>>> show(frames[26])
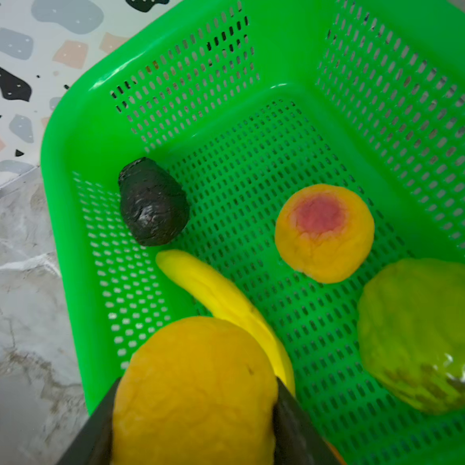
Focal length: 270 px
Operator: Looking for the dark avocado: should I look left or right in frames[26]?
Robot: Left.
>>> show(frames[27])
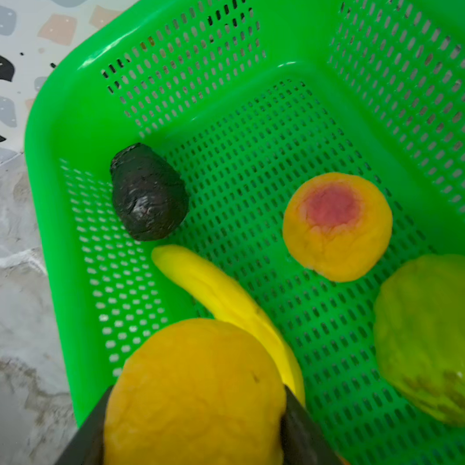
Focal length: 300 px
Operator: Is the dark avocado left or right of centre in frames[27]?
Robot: Left.
